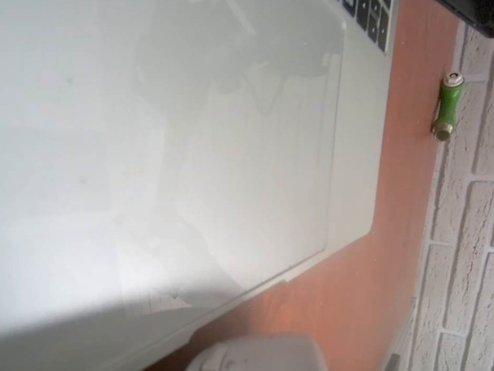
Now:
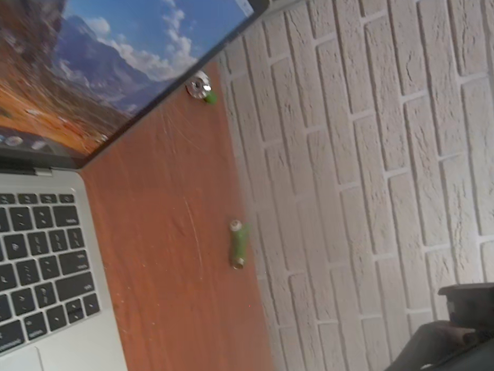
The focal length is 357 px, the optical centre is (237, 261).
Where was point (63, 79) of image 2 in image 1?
out of view
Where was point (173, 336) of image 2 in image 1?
[392, 175]
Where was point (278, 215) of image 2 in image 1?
[491, 94]
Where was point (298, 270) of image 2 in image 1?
[490, 177]
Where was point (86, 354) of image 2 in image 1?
[361, 108]
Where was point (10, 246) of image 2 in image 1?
out of view
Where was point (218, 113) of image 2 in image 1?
out of view
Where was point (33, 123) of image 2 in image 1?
out of view
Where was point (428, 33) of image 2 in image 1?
out of view
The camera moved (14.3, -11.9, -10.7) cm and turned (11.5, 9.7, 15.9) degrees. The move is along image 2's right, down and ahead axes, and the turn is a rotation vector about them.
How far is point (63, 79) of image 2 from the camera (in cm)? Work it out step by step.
Same point in image 1: out of view, so can't triangulate
Depth by eye ≈ 21.1 cm
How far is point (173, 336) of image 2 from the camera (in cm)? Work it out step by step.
Same point in image 1: (392, 175)
Lens distortion: small, but non-square pixels can throw off triangulation
Depth by eye ≈ 44.3 cm
